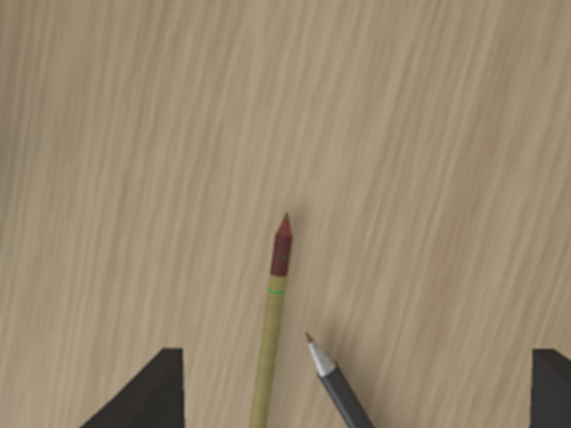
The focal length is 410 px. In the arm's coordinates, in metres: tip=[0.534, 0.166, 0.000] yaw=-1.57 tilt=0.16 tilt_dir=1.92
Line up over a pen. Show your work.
Pen: at (265, 368)
Spot straight below the gripper: (364, 271)
Error right in the picture ≈ -0.041 m
Error up in the picture ≈ -0.043 m
Picture right, in the arm's axes = (cos(yaw), sin(yaw)) = (cos(-1.57), sin(-1.57)) = (0.001, -1.000)
Picture up, in the arm's axes = (-sin(yaw), cos(yaw)) = (1.000, 0.001)
Move = error right × picture right + error up × picture up = -0.041 × (0.001, -1.000) + (-0.043) × (1.000, 0.001) = (-0.043, 0.041) m
Goal = tip + move = (0.534, 0.166) + (-0.043, 0.041) = (0.491, 0.207) m
Length of the move = √((-0.043)² + 0.041²) = 0.059 m
Lined up to begin with (within 0.02 m)? 0.059 ≥ 0.02, so no
